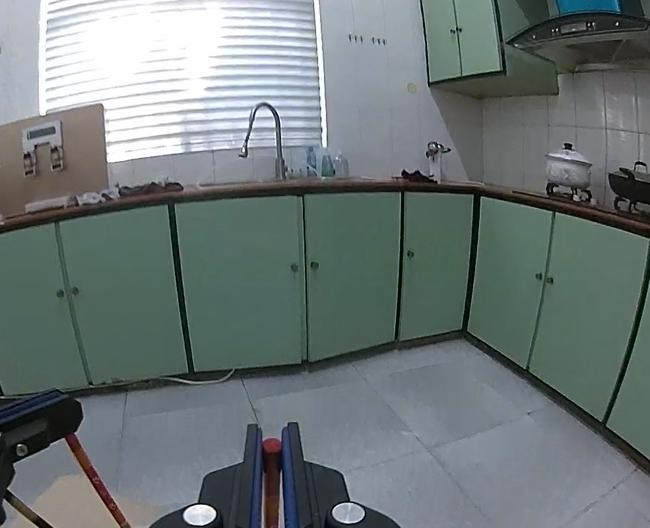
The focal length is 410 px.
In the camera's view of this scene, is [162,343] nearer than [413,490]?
No

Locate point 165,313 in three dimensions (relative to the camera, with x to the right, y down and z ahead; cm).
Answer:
(-60.1, 17.7, 144.7)

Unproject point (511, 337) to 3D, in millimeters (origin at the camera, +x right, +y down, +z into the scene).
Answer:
(859, 300, 1690)

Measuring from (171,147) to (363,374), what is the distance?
1.382 metres

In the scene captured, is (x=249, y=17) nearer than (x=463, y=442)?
No

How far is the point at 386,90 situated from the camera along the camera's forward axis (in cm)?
215.3

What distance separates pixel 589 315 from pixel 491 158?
1446 mm

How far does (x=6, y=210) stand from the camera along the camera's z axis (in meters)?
1.294

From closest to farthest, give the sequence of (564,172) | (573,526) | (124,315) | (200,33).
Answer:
(573,526) < (124,315) < (564,172) < (200,33)

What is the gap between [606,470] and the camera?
1.004m

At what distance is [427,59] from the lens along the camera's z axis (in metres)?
2.177

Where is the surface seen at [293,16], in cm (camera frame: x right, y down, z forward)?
(-11.8, -133.7, 188.2)

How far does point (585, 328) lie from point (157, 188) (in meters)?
1.712

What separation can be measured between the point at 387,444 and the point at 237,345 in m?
0.710

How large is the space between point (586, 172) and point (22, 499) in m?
2.462

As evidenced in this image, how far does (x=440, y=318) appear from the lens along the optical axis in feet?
6.372

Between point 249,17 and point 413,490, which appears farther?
point 249,17

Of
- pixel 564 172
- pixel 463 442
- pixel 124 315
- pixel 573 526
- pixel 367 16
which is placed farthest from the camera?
pixel 367 16

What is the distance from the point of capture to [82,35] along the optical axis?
1509mm

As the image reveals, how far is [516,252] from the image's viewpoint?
1647 millimetres

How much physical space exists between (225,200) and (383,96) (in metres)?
1.240

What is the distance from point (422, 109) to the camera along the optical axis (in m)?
2.259

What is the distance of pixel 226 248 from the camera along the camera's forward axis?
4.808 ft
